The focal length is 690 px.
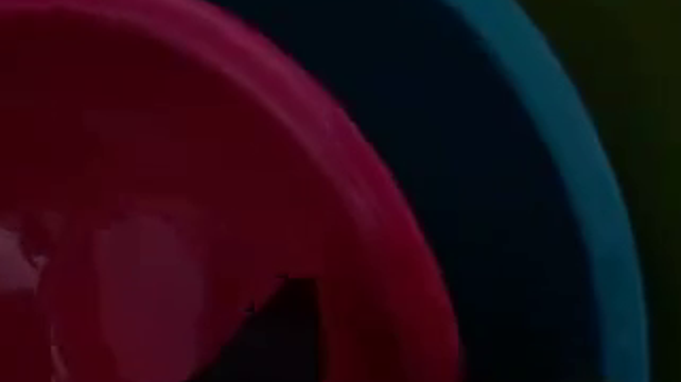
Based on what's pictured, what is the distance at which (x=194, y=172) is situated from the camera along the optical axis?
111 millimetres

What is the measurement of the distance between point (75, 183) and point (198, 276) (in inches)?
1.05

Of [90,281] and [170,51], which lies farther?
[90,281]

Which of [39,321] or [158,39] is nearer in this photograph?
[158,39]

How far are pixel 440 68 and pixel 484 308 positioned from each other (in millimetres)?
38

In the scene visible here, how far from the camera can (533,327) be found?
10.5cm

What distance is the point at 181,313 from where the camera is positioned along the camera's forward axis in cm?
11.7

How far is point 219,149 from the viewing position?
4.22 inches

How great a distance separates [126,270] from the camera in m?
0.117

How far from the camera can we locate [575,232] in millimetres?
99

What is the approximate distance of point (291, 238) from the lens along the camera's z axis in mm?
106

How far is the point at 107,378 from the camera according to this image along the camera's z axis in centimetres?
11.7

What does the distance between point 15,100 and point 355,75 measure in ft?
0.178

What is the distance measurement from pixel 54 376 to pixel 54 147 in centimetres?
4.0

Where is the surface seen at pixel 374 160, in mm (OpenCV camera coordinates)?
(4, -4, 93)

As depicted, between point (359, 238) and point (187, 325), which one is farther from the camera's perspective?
point (187, 325)

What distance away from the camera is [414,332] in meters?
0.089

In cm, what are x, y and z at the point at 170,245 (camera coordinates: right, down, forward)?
(-2.9, 0.9, 11.7)

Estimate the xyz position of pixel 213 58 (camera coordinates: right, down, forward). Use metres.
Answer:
(-0.017, -0.018, 0.093)

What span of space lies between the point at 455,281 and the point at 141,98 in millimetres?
57

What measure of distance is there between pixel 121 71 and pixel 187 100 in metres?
0.011
